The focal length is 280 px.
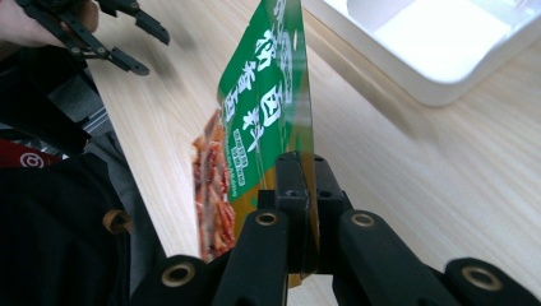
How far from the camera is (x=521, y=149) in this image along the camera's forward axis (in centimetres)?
20.8

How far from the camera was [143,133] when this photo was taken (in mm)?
329

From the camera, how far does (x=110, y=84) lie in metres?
0.378

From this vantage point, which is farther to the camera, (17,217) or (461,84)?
(17,217)

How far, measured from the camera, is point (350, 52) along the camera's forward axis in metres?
0.283

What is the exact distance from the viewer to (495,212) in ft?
0.653

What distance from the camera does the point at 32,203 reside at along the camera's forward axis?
1.123 feet

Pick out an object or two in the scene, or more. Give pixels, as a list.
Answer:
- pouch (266, 109)

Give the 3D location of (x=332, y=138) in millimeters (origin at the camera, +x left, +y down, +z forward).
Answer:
(-57, -13, 256)

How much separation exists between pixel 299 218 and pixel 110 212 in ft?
1.045

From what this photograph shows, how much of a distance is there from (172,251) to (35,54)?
15.10 inches

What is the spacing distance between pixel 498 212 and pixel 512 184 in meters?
0.024

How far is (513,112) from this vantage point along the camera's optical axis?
0.718 feet

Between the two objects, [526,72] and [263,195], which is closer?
[263,195]

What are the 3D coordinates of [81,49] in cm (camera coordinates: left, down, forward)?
(19.3, -10.6, 28.2)

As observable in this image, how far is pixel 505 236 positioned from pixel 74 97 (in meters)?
1.696

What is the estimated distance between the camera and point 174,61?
358 mm

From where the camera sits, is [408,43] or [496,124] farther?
[408,43]
